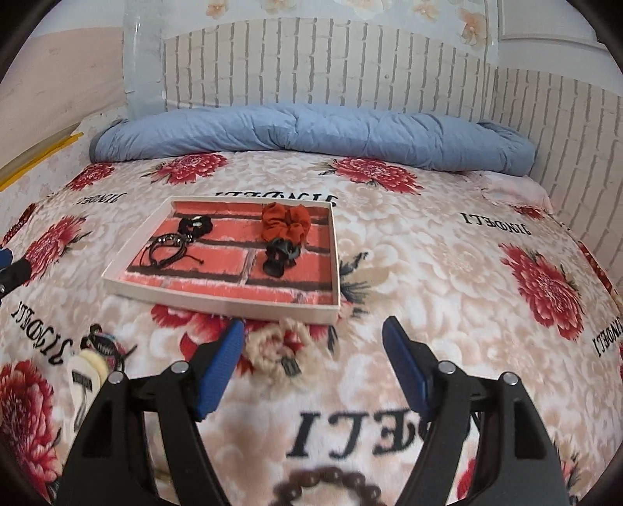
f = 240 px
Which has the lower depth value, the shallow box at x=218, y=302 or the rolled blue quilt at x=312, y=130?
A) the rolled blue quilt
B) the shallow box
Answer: B) the shallow box
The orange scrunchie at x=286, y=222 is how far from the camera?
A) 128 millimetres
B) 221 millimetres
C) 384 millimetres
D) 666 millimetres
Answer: C) 384 millimetres
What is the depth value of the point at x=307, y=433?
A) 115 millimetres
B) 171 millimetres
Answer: B) 171 millimetres
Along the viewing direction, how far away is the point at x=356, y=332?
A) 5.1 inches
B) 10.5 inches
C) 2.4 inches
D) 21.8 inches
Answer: B) 10.5 inches
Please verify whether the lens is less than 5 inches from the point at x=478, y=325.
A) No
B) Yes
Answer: A) No
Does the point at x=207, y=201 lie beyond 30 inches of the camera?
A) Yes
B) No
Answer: B) No
